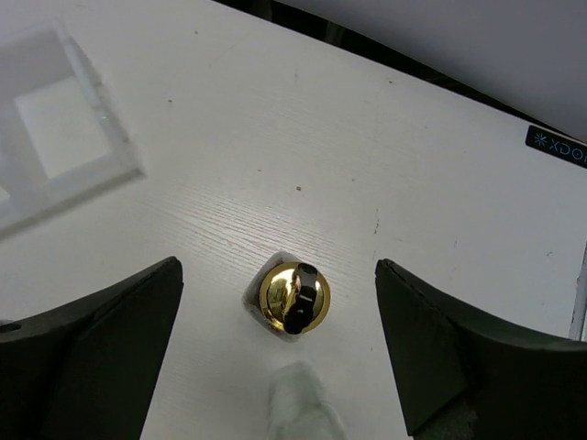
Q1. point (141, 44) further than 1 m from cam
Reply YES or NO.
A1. NO

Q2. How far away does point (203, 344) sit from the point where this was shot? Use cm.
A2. 42.1 cm

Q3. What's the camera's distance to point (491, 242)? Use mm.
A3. 469 mm

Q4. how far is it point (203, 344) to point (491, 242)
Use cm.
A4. 38.7 cm

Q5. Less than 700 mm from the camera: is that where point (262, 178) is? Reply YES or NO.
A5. YES

